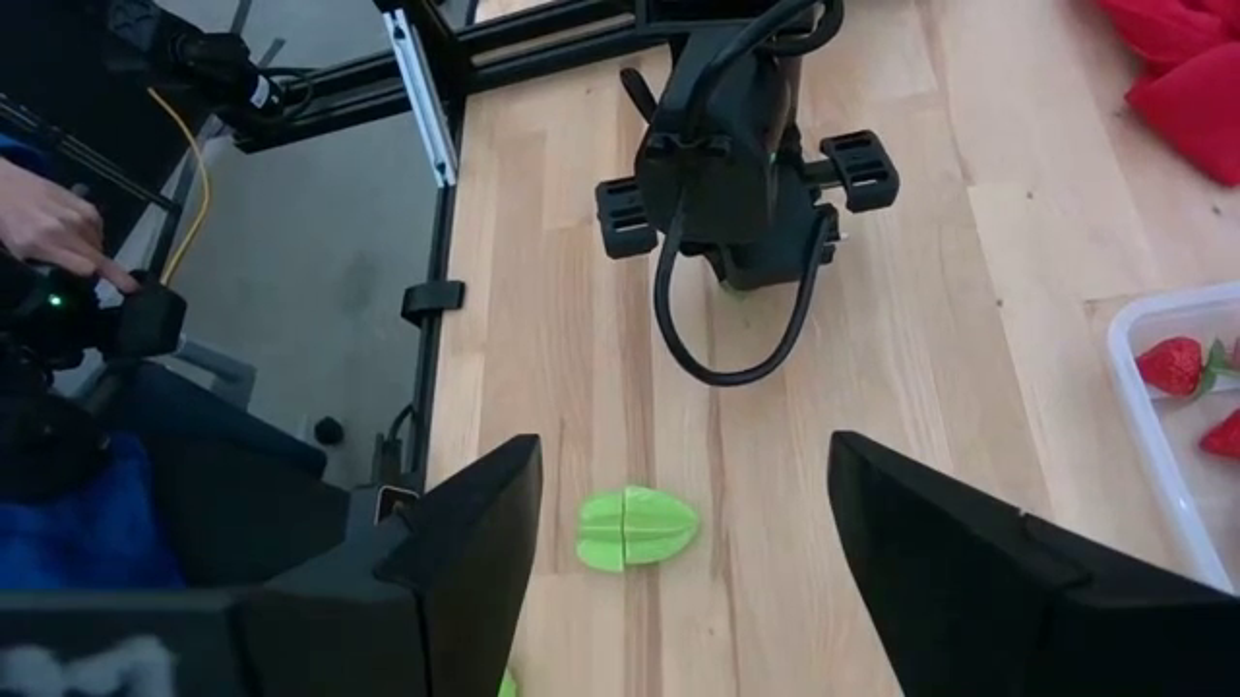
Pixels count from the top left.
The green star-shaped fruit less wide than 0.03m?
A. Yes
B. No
B.
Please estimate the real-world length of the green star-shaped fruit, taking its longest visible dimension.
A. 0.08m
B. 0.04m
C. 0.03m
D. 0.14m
A.
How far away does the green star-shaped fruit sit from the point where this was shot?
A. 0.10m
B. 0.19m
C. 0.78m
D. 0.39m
D.
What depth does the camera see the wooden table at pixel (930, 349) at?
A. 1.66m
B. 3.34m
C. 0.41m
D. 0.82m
C.
